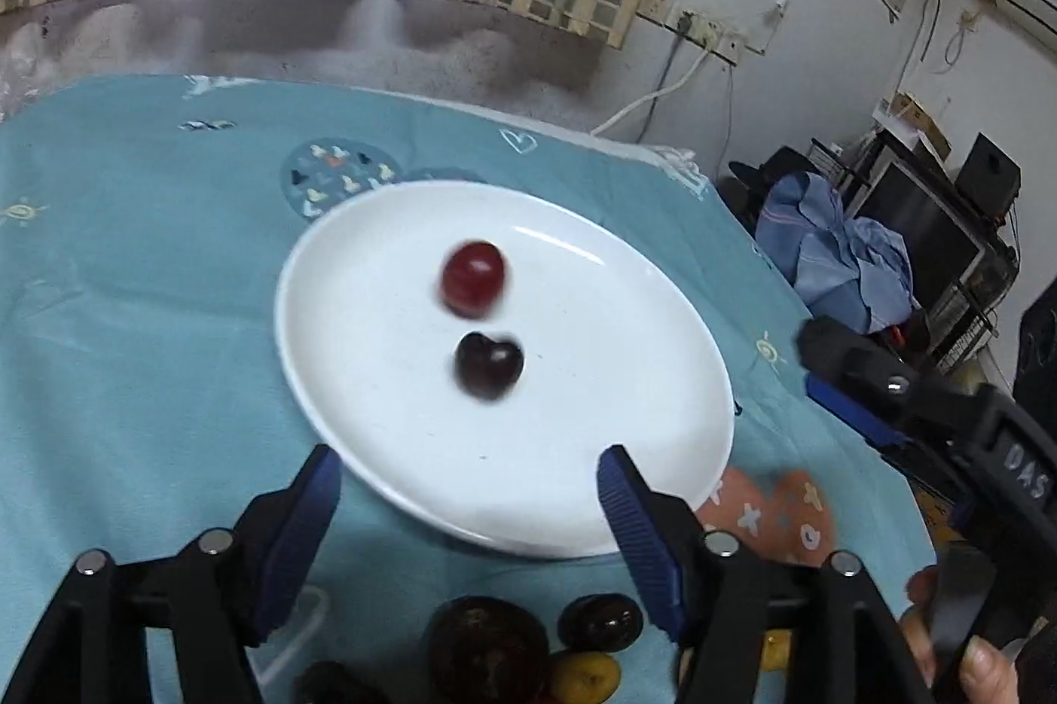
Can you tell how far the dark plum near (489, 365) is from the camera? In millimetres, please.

216 mm

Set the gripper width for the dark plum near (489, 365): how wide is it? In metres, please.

0.03 m

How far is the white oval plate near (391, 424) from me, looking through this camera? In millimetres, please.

200 mm

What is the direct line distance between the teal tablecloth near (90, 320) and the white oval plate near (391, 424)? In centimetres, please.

17 cm

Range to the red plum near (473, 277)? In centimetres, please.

25 cm

